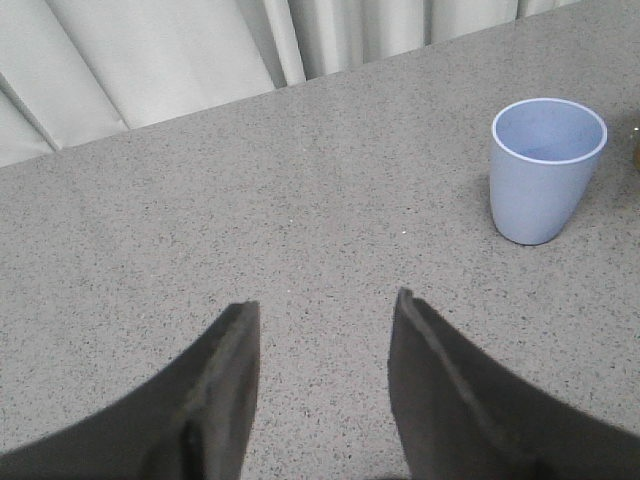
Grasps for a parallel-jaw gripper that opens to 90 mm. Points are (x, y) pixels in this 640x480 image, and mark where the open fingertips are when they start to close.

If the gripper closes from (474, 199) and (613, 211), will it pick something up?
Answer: No

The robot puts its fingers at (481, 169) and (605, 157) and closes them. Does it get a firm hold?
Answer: Yes

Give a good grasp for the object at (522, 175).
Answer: [[480, 149], [607, 168]]

